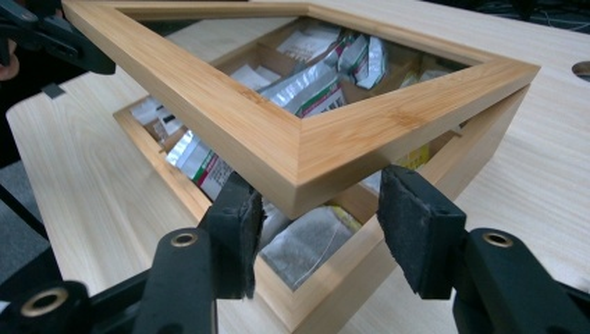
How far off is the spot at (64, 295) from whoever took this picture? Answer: Its depth is about 5.3 centimeters.
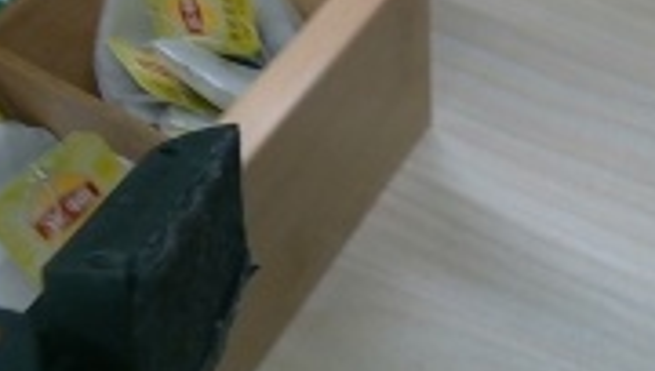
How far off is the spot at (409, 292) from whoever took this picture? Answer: Its depth is about 22.7 centimeters.
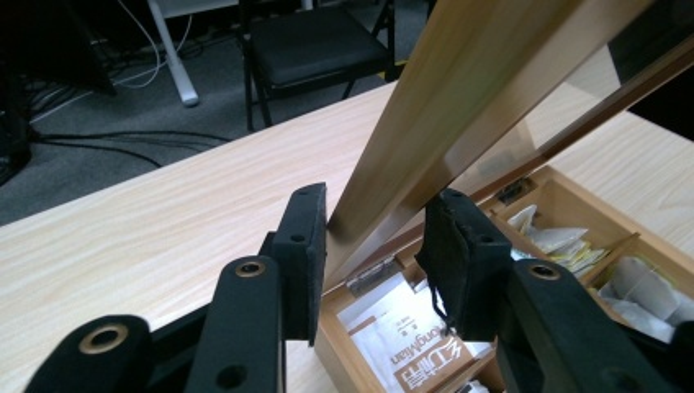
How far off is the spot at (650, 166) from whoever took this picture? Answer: Its depth is about 39.8 centimeters.
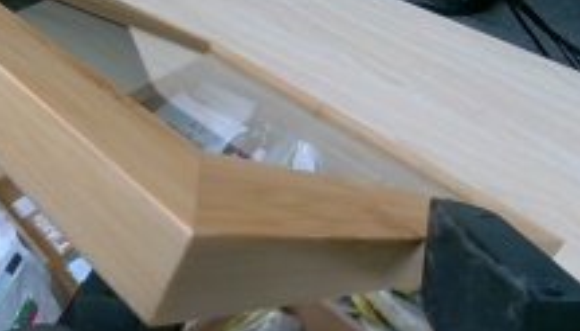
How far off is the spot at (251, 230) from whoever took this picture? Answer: Its depth is about 6.8 centimeters.
